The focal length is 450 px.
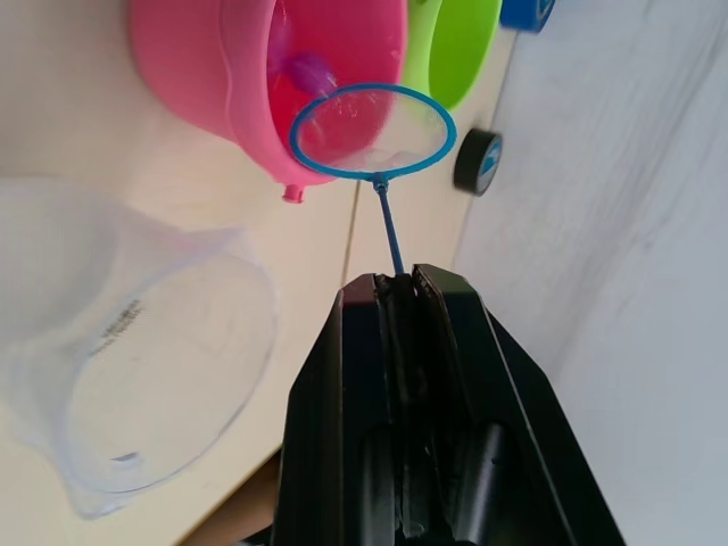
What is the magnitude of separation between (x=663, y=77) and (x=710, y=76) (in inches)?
2.03

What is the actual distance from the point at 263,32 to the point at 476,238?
70.9 centimetres

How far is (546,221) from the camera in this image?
2.468 feet

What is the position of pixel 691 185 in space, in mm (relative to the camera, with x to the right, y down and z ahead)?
(470, -120, 631)

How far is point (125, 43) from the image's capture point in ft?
0.611

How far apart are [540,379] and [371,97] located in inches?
6.39

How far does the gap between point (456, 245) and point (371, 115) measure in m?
0.636

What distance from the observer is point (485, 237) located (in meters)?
0.805

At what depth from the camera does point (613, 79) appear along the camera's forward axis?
0.632 meters

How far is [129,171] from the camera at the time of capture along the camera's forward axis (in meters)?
0.212

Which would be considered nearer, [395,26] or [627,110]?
[395,26]

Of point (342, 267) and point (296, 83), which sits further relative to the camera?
point (342, 267)

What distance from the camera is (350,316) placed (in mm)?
70

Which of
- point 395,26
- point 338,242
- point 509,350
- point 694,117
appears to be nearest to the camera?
point 509,350

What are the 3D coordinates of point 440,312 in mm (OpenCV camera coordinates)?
(12, 7, 69)

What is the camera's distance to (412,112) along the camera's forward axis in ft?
0.643

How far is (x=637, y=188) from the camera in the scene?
2.193 ft
